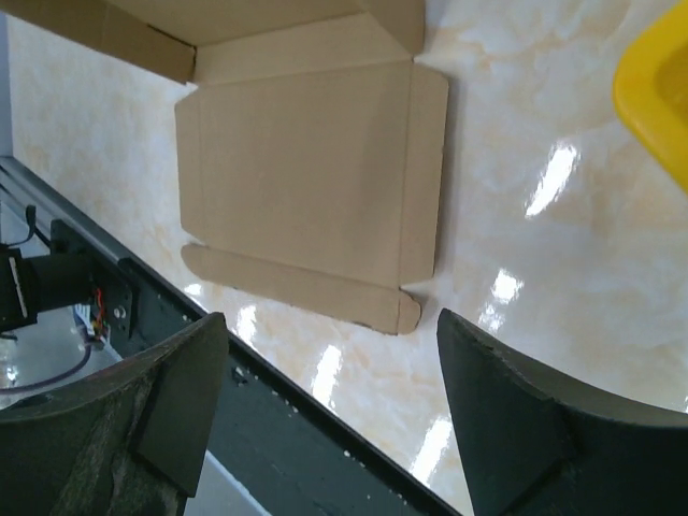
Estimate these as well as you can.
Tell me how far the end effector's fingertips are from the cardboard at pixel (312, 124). around 0.172 meters
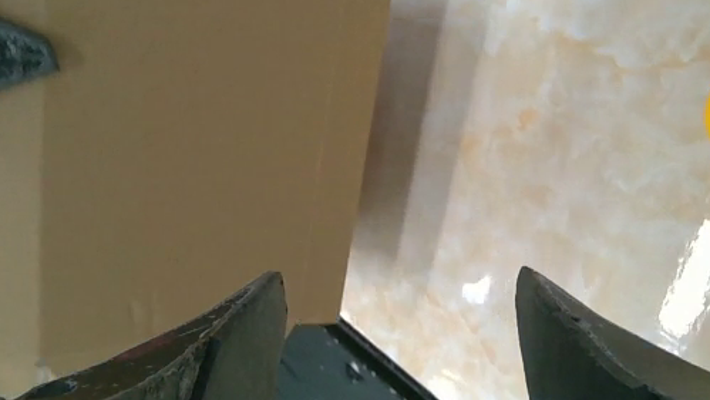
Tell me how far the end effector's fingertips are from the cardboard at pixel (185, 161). around 0.163 meters
